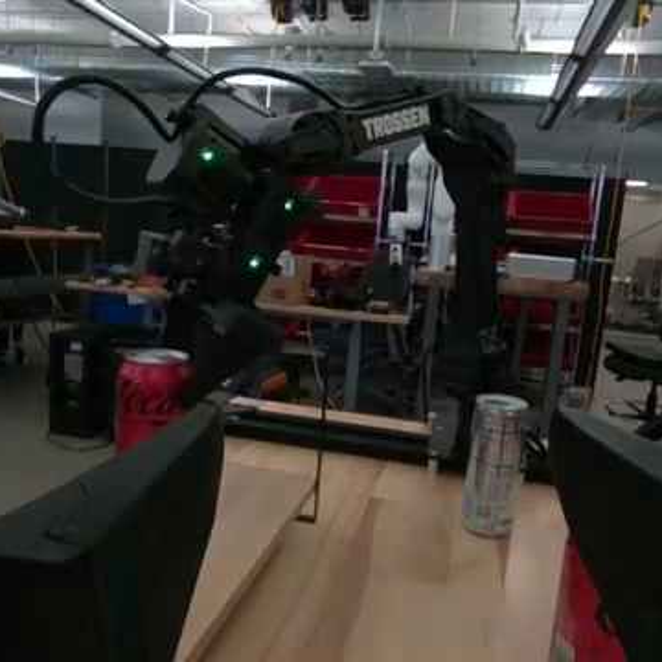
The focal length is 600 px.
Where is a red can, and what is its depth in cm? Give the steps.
Pixel: (153, 370)
Endpoints: (116, 399), (172, 402)
Size in the image = √((172 - 116)² + (402 - 399)²) = 56 px
Physical size ≈ 4.9 cm
Depth = focal length · physical size / size in the image = 600 · 4.9 / 56 = 52.5 cm
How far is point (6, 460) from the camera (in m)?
2.879
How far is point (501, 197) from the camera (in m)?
0.698
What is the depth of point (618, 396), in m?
3.595
